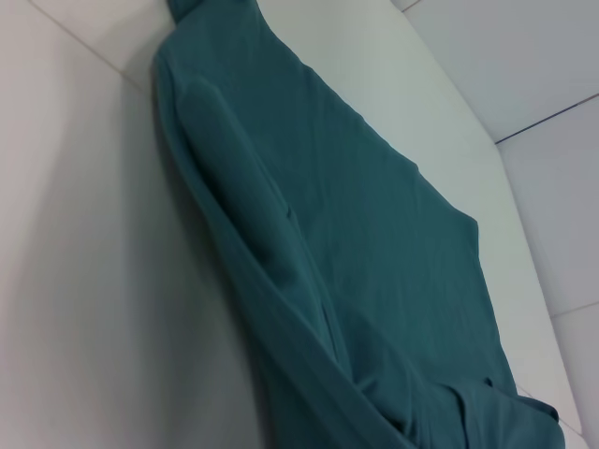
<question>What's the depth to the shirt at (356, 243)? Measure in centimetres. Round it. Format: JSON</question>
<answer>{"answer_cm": 45}</answer>
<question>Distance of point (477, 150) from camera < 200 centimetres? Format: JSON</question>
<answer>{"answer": true}</answer>
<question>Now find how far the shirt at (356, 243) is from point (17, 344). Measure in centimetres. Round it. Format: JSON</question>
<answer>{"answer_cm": 29}</answer>
